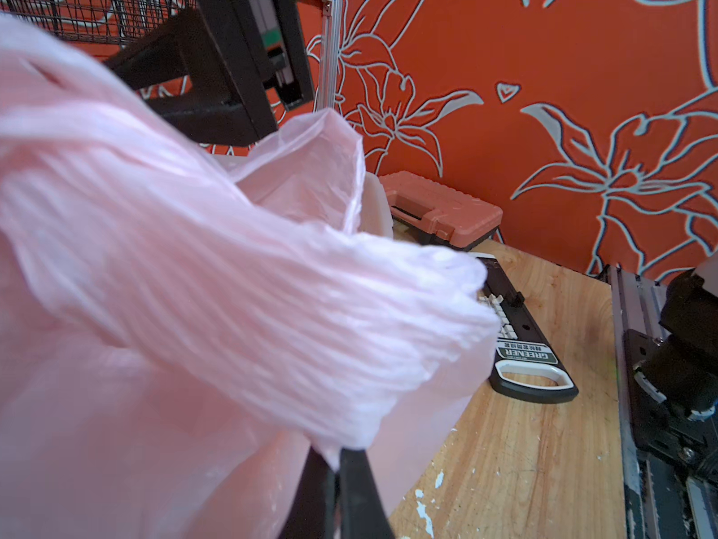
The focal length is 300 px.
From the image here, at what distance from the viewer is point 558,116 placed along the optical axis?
0.590 m

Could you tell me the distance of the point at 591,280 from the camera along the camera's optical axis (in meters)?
0.578

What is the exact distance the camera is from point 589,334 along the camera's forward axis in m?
0.461

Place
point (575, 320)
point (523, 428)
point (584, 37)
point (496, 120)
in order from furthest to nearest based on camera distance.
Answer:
point (496, 120) > point (584, 37) > point (575, 320) > point (523, 428)

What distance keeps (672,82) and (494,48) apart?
0.908 feet

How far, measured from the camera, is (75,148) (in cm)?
4.6

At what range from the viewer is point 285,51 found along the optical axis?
0.123m

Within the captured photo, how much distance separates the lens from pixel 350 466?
74 mm

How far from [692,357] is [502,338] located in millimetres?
177

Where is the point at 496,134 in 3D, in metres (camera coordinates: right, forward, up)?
(0.288, 0.652, 0.268)

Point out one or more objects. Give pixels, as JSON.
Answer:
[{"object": "pink bag", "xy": [181, 280]}]

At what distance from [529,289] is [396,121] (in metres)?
0.478

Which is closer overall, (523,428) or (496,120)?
(523,428)

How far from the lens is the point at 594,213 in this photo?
62.3 centimetres

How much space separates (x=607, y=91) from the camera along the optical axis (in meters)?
0.543

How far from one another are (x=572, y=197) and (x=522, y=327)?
35.6cm

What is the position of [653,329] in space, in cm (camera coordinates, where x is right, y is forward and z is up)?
(44.5, 49.5, -8.5)

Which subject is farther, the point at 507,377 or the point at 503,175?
the point at 503,175
